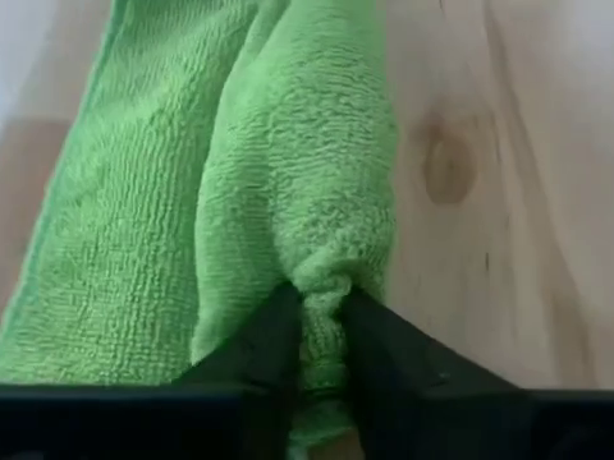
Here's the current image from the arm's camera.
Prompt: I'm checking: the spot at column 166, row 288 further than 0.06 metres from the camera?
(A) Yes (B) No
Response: A

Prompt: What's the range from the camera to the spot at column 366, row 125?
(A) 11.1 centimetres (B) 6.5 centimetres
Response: A

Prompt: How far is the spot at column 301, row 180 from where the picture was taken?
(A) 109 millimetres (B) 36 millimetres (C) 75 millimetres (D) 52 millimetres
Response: A

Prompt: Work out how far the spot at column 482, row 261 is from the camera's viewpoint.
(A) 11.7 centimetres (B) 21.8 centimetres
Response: A

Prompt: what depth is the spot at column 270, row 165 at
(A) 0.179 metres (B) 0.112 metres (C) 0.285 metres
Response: B

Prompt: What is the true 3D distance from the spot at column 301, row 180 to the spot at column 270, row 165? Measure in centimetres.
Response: 1.0 centimetres

